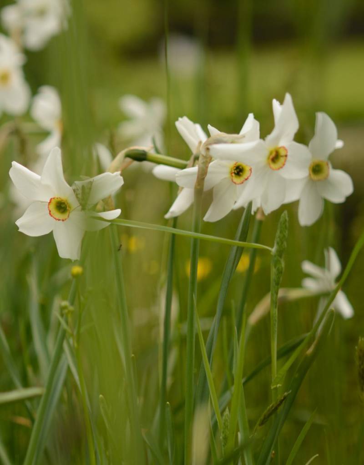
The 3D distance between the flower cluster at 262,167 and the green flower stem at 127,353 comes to 0.11 meters.
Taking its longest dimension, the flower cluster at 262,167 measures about 0.10 meters.
